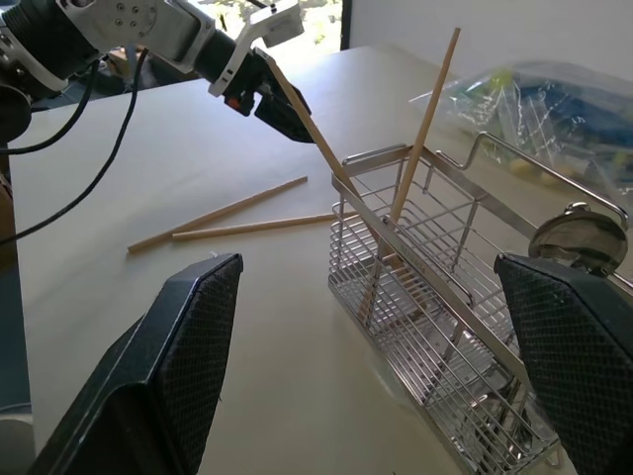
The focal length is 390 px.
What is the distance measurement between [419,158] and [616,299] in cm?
25.3

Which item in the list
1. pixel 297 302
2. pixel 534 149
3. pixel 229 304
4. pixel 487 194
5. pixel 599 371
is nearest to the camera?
pixel 599 371

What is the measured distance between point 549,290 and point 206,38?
1.139 ft

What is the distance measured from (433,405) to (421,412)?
0.034 ft

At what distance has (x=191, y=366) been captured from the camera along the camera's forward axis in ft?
0.22

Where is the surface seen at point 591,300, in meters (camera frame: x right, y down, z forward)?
(0.050, 0.011, 0.069)

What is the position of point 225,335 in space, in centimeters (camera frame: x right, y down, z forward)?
(-1.9, 2.2, 8.6)

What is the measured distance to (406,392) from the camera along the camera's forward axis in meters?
0.30

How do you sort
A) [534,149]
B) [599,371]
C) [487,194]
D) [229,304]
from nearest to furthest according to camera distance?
[599,371], [229,304], [487,194], [534,149]

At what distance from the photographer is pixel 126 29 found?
306mm

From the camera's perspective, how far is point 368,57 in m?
0.83

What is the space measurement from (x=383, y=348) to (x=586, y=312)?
0.901ft

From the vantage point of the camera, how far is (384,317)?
1.112ft

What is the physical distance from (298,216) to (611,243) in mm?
310

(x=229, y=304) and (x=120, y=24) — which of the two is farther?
(x=120, y=24)

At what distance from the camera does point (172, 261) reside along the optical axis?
0.40 metres

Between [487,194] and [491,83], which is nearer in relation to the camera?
[487,194]

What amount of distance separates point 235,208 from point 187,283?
39.9cm

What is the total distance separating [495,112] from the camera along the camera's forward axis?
0.54m

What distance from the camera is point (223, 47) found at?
0.34 metres

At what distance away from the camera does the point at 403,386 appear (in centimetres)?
30.6

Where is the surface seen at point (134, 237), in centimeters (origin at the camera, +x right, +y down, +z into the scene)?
(-19.7, 0.0, 42.9)

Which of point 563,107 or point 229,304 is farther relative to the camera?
point 563,107
